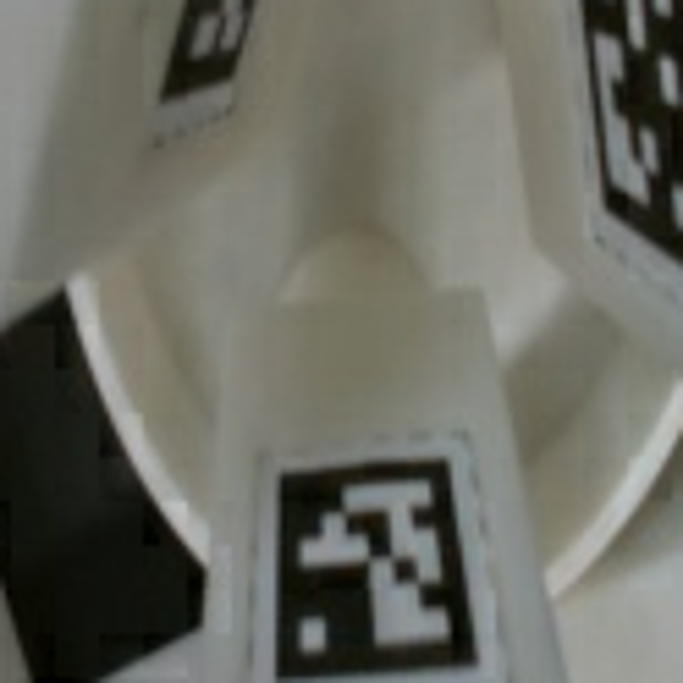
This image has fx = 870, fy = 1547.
(1) Between the surface at x=24, y=636 and the surface at x=658, y=625, what's the distance? In centimeters, please. Round it.
Solution: approx. 12 cm
(2) I need the actual distance from the surface at x=476, y=206 to the surface at x=13, y=592, not the on-screen one. In centimeters, please. Round it.
Solution: approx. 10 cm
(3) distance from camera to the surface at x=503, y=278? In centimeters, please. Round it.
Solution: approx. 15 cm
(4) How much distance separates the camera from the surface at x=24, y=636? In centimeters, please. Round it.
Solution: approx. 17 cm
(5) What's the distance between the surface at x=503, y=278 and the surface at x=625, y=658? In centimeters, please. Round it.
Solution: approx. 4 cm
(6) What's the z-distance of the surface at x=283, y=278 from the camera? In centimeters, please. Round it.
Solution: approx. 15 cm
(7) Let me know the depth of the surface at x=476, y=206. In centimeters, please. Round it.
Solution: approx. 14 cm
(8) How far away from the viewer does the surface at x=13, y=592 sit? In centimeters, please. Round it.
Solution: approx. 17 cm
